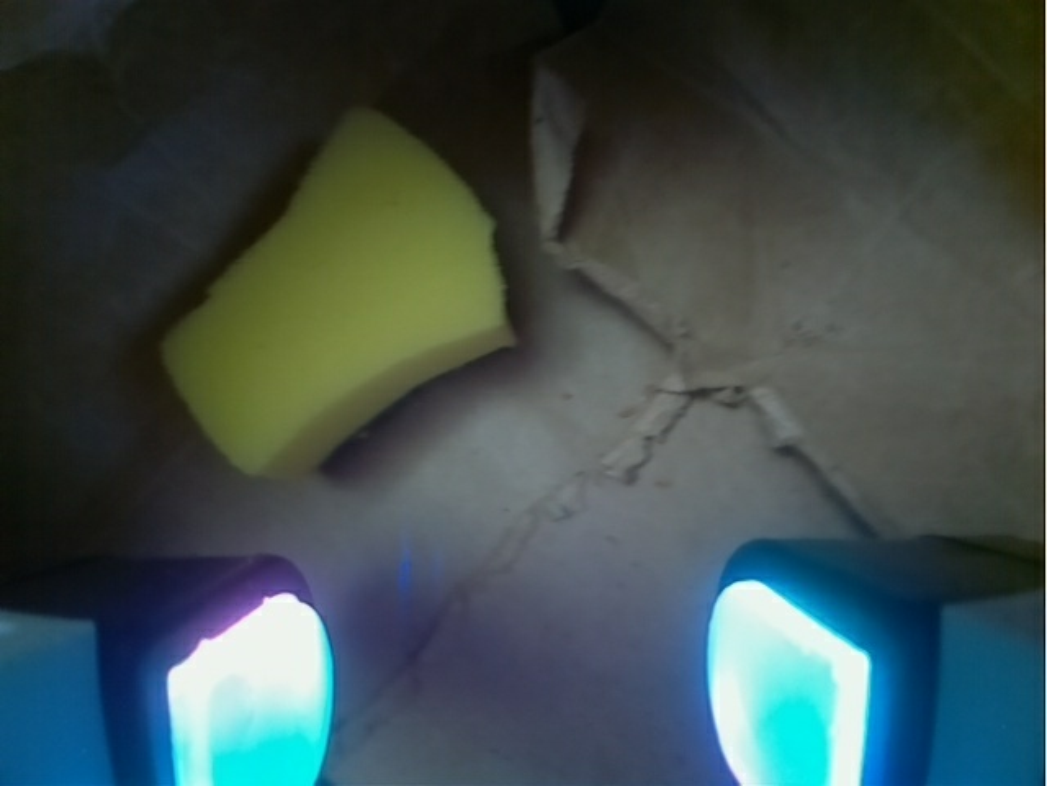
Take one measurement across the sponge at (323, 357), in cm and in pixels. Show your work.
Actual span ≈ 5.8 cm
Endpoints: (236, 466), (464, 185)
Apparent span = √((464 - 236)² + (466 - 185)²) = 362 px
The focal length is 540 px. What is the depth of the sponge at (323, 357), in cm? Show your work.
Distance = focal length · actual span / apparent span = 540 · 5.8 / 362 = 8.7 cm
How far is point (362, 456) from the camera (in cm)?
11.0
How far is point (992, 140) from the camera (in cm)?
9.4
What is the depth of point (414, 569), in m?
0.104
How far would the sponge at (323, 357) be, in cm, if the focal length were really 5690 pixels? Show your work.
Distance = focal length · actual span / apparent span = 5690 · 5.8 / 362 = 91.2 cm
